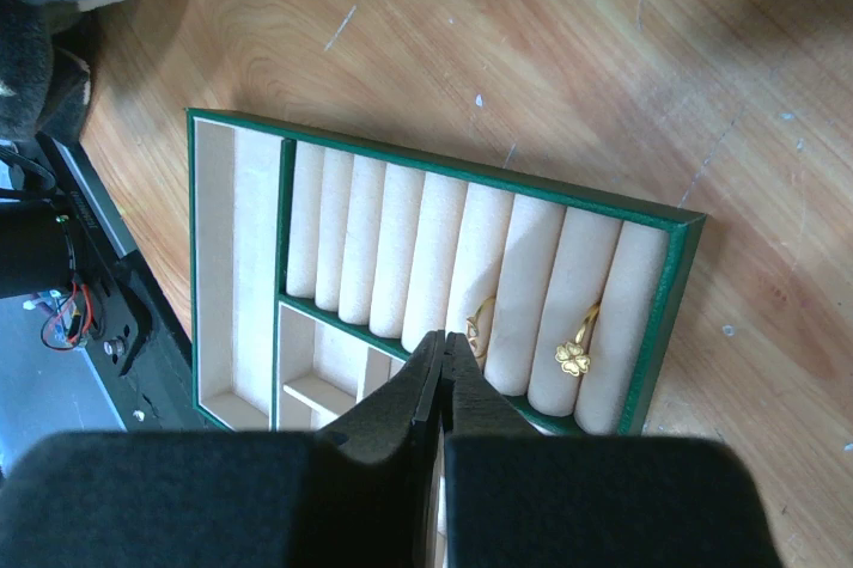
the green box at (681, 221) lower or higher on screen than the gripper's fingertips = higher
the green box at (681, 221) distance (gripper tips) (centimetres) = 7
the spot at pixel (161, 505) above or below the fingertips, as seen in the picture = below
